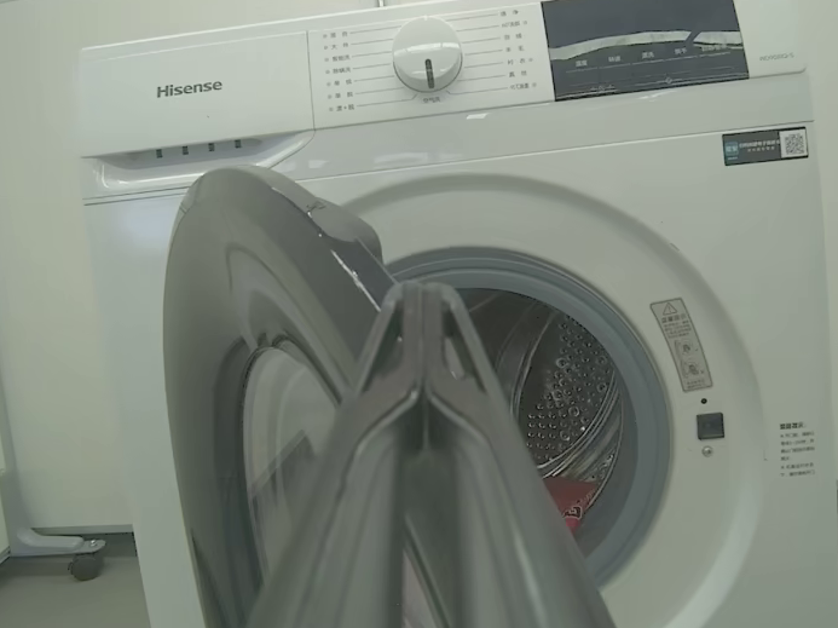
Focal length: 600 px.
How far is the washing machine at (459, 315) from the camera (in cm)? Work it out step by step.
Actual size ~ 57.3 cm
Endpoints: (102, 330), (826, 301)
Size in pixels = sqrt((826 - 102)**2 + (330 - 301)**2) = 725 px
Distance from the camera = focal length * actual size / size in pixels = 600 * 57.3 / 725 = 47.4 cm
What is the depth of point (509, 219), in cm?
47.1
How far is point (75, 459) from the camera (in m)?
1.174
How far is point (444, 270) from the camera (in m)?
0.483
